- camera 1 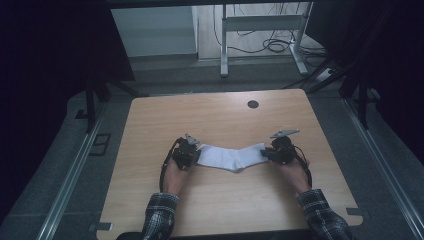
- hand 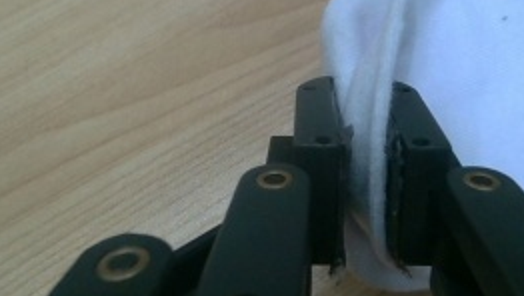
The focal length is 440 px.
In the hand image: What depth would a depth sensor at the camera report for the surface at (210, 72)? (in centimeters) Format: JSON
{"value_cm": 13.7}
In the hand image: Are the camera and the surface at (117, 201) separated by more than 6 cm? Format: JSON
{"value": true}
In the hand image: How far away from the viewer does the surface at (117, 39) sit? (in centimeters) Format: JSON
{"value_cm": 14.8}
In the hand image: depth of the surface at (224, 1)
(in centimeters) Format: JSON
{"value_cm": 14.5}
